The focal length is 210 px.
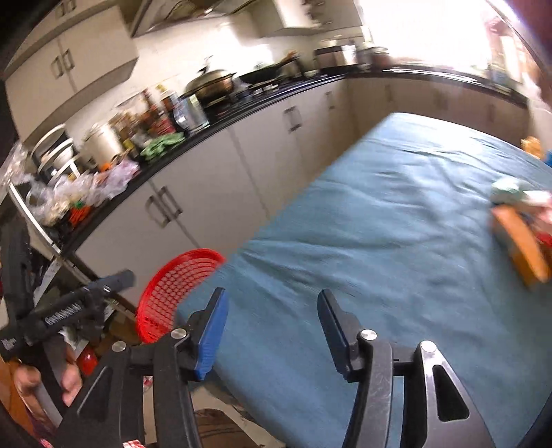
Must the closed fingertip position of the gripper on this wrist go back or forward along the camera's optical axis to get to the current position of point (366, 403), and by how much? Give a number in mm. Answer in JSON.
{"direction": "back", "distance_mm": 87}

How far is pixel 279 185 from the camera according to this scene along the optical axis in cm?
110.9

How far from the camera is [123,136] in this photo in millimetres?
694

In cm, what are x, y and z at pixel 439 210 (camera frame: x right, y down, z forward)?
(20.3, -3.4, 19.6)

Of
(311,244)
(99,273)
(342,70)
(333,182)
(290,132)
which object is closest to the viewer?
(311,244)

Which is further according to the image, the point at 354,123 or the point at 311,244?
the point at 354,123

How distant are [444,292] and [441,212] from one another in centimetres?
10.9

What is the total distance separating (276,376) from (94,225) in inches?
28.93

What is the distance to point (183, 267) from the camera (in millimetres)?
407

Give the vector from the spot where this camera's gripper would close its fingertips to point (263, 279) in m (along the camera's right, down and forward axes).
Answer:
(-0.009, 0.005, 0.083)

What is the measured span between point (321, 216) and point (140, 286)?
0.79 meters

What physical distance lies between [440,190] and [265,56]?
178.1cm

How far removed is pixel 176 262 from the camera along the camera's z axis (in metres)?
0.40

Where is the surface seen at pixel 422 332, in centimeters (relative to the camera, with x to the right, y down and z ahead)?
(12.0, 7.5, 12.4)

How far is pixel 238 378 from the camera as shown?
0.482 feet

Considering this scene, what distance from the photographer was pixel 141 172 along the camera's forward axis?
0.61 m

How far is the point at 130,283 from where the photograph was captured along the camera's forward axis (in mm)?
172

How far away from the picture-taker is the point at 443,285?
5.56 inches

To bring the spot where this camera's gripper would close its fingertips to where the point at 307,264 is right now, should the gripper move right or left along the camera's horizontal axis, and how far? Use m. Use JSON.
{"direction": "right", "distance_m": 0.035}

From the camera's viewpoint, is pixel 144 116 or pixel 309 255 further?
pixel 144 116

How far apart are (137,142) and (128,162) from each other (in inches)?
8.02

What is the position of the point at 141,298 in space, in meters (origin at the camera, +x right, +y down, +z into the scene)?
(-0.253, 0.117, 0.342)

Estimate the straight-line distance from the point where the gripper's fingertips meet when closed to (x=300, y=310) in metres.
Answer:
0.06

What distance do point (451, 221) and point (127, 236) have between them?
861 millimetres

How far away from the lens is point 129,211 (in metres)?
0.62

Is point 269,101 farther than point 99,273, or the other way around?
point 269,101

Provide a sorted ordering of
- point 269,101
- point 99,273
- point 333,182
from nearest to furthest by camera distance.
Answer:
point 333,182, point 99,273, point 269,101
